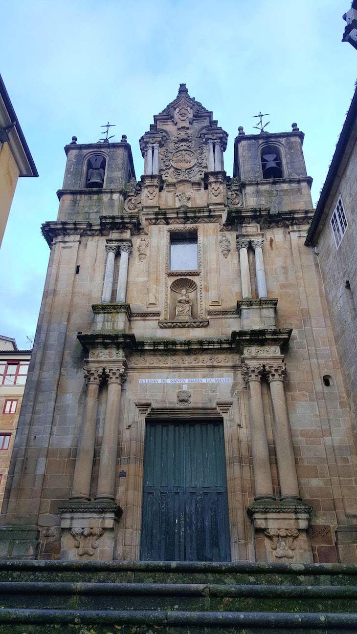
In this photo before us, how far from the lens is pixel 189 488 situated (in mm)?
12070

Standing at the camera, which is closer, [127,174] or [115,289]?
[115,289]

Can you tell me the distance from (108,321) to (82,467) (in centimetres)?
429

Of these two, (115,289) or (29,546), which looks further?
(115,289)

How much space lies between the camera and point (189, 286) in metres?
15.4

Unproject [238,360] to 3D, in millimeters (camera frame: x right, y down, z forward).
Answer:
(1729, 1249, 13469)

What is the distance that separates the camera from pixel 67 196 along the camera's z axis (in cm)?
1731

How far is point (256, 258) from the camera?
15094 millimetres

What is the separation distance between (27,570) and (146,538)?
595cm

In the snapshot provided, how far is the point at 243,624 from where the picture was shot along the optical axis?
502 centimetres

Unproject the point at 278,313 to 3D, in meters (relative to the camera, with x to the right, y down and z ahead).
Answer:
(3.08, -0.10, 14.38)

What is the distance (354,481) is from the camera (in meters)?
11.6

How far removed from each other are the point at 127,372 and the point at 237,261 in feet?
17.4

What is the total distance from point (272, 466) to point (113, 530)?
4.22 m

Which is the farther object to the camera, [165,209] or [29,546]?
[165,209]

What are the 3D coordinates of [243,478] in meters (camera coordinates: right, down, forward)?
(1.64, 4.11, 11.84)

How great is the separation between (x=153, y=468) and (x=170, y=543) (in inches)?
72.9

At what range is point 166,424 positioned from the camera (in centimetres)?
1309

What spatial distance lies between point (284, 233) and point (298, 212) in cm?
86

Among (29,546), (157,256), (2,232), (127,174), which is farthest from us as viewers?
(127,174)

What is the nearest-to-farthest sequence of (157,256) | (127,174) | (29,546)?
(29,546) < (157,256) < (127,174)

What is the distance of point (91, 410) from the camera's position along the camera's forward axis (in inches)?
492

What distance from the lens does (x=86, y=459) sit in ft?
39.0
